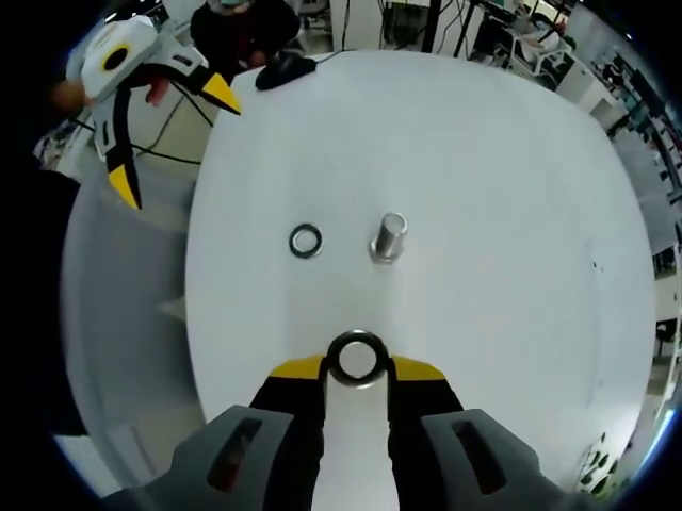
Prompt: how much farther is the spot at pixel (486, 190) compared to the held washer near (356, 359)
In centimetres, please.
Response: 3.3 cm

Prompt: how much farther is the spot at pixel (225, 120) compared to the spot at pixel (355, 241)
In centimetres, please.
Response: 5.3 cm

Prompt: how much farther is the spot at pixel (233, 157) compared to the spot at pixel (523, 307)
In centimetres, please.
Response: 5.5 cm

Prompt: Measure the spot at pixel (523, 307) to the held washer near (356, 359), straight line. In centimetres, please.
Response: 19.0 cm

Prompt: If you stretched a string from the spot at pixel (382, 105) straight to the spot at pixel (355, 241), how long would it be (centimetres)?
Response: 20.2 cm

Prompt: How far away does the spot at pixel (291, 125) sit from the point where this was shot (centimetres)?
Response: 25.3 cm

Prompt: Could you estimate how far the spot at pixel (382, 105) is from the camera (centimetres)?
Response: 25.6 cm

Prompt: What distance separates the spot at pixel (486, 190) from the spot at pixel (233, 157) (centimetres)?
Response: 31.8 cm

